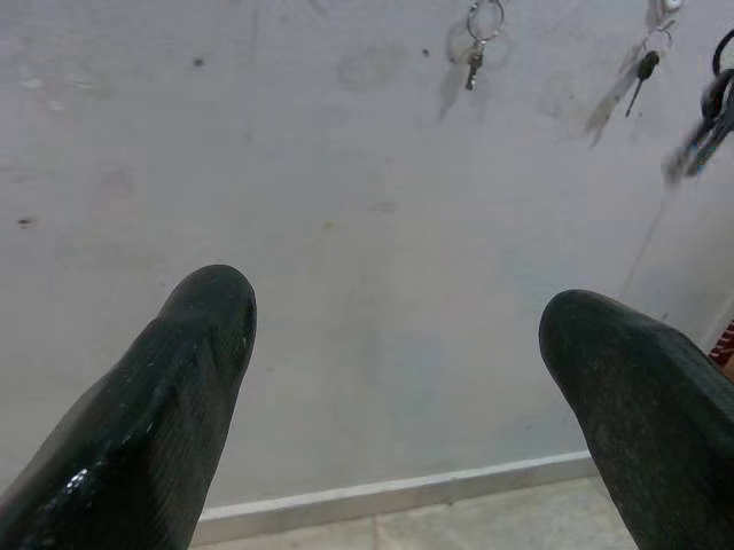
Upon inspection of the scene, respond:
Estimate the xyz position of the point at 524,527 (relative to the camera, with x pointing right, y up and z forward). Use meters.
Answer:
(0.328, -0.549, 1.011)

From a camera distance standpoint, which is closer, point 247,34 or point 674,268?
point 247,34

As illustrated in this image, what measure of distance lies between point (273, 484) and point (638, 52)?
0.910 m

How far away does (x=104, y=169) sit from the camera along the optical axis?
1.689ft

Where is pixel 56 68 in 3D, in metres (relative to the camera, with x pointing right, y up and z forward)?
(-0.313, 0.205, 0.455)

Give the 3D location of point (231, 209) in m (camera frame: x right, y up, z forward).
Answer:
(-0.178, 0.083, 0.579)

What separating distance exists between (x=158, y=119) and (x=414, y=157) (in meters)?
0.308

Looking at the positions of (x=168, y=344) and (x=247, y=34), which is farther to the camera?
(x=247, y=34)

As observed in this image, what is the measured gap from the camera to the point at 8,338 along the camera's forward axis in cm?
58.3

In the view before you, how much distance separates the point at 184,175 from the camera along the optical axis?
1.781 feet

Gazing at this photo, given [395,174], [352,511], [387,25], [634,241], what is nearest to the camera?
[387,25]

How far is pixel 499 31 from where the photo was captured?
21.98 inches

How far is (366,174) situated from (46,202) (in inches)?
14.62

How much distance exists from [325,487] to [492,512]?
39.1cm

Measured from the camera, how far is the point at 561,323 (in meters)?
0.100

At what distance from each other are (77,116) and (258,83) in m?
0.191

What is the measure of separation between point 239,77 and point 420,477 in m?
0.836

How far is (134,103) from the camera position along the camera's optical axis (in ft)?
1.605

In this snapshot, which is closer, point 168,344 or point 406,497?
point 168,344

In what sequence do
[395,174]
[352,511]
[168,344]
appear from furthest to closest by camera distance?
1. [352,511]
2. [395,174]
3. [168,344]

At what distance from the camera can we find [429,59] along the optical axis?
1.813 ft

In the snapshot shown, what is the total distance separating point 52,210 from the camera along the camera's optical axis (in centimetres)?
52.2

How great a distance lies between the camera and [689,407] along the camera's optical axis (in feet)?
0.210
